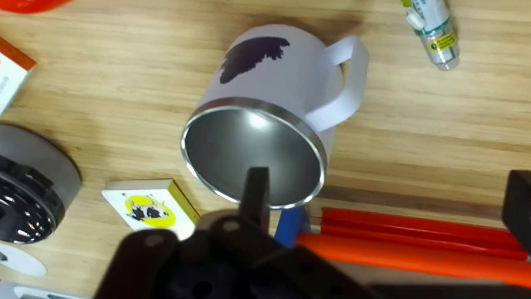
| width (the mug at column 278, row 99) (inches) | 3 |
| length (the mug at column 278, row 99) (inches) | 5 |
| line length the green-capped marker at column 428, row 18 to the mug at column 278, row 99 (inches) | 4 |
